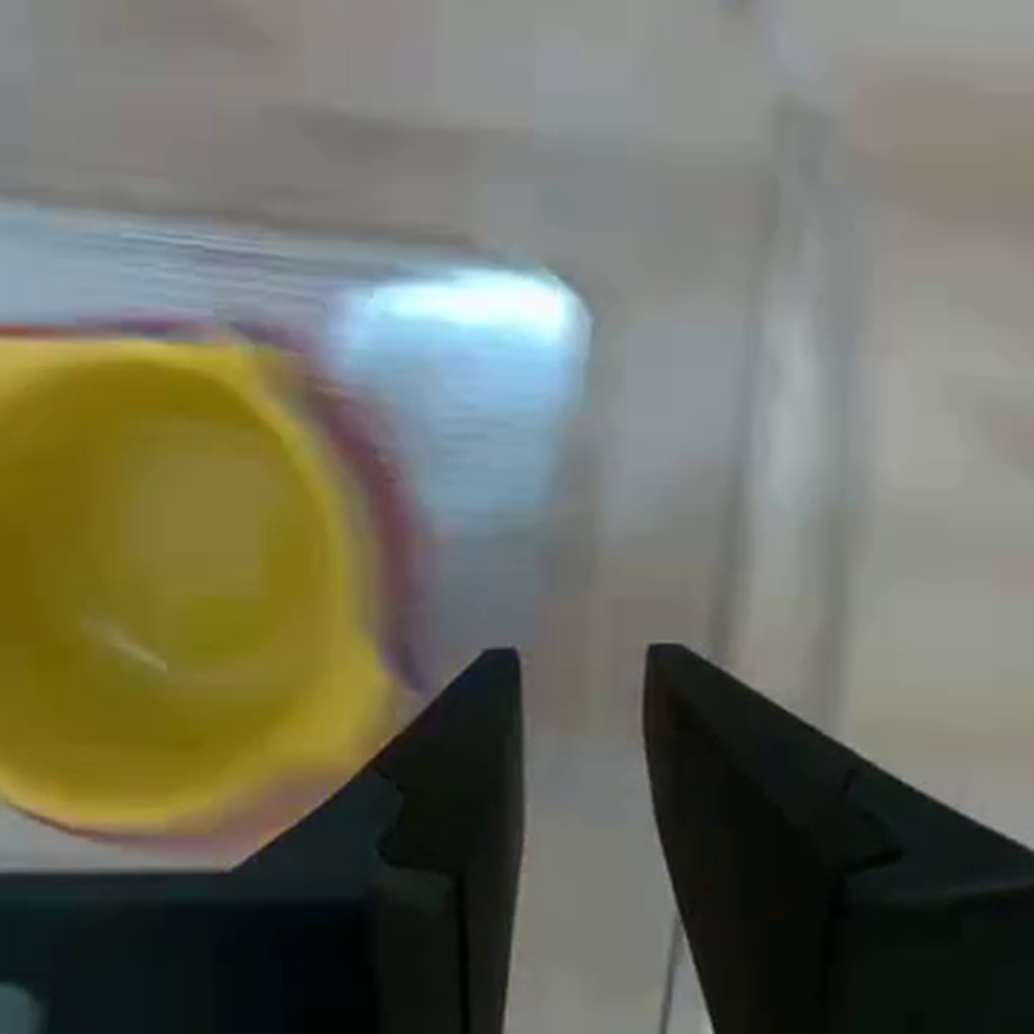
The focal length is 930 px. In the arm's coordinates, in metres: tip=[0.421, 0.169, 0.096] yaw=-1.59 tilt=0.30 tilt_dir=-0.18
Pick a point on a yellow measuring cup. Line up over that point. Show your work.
Yellow measuring cup: pixel (58, 504)
Going straight down, the gripper lands at: (522, 587)
Offset right in the picture ≈ -0.091 m
Offset up in the picture ≈ 0.019 m
Picture right, in the arm's axes = (cos(yaw), sin(yaw)) = (cos(-1.59), sin(-1.59)) = (-0.019, -1.000)
Picture up, in the arm's axes = (-sin(yaw), cos(yaw)) = (1.000, -0.019)
Move = offset right × picture right + offset up × picture up = -0.091 × (-0.019, -1.000) + 0.019 × (1.000, -0.019) = (0.021, 0.091) m
Goal = tip + move = (0.421, 0.169) + (0.021, 0.091) = (0.442, 0.260) m
Length of the move = √(0.021² + 0.091²) = 0.093 m
Lined up before moving (within 0.02 m)? 0.093 ≥ 0.02, so no
